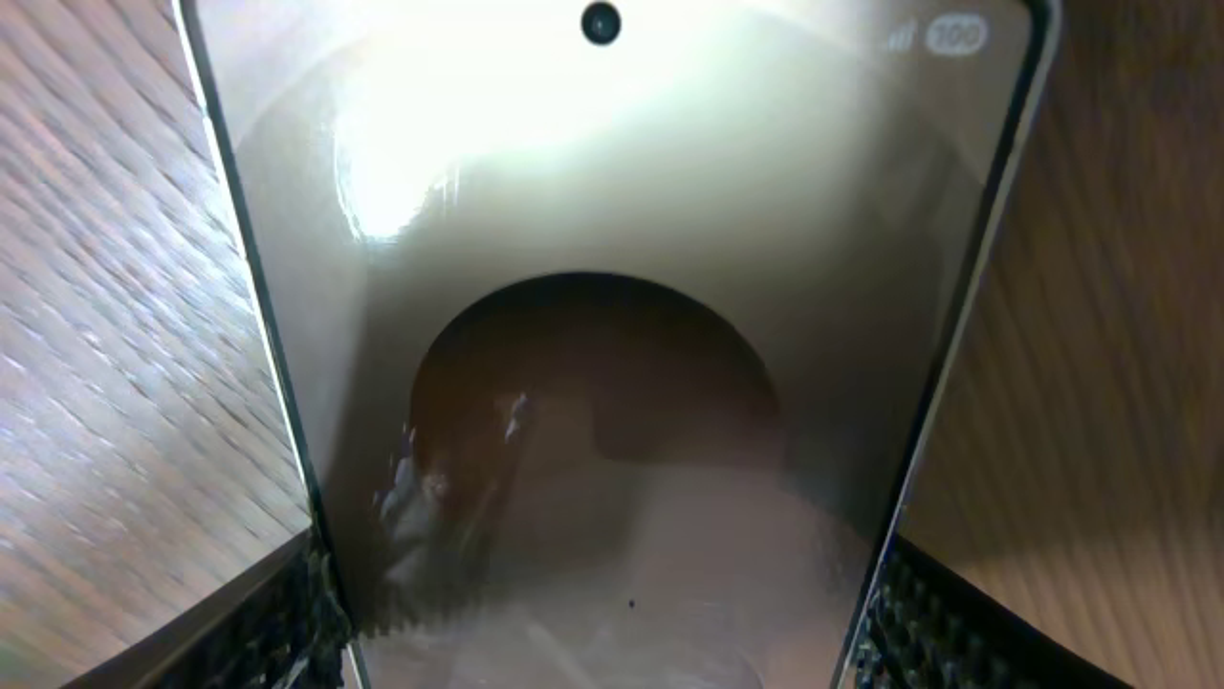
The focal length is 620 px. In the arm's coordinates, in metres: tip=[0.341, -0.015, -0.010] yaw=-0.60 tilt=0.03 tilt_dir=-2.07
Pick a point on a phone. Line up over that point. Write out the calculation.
Phone: pixel (618, 217)
Where the gripper would land: (610, 564)
Offset right in the image: about 0.001 m
Offset up in the image: about 0.054 m
Image right, in the arm's axes = (cos(yaw), sin(yaw)) = (cos(-0.60), sin(-0.60)) = (0.825, -0.565)
Image up, in the arm's axes = (-sin(yaw), cos(yaw)) = (0.565, 0.825)
Move = offset right * image right + offset up * image up = 0.001 * (0.825, -0.565) + 0.054 * (0.565, 0.825) = (0.031, 0.044) m
Target = tip + move = (0.341, -0.015) + (0.031, 0.044) = (0.372, 0.029) m
Distance to move = sqrt(0.031^2 + 0.044^2) = 0.054 m
Already lined up (within 0.02 m)? 0.054 >= 0.02, so no
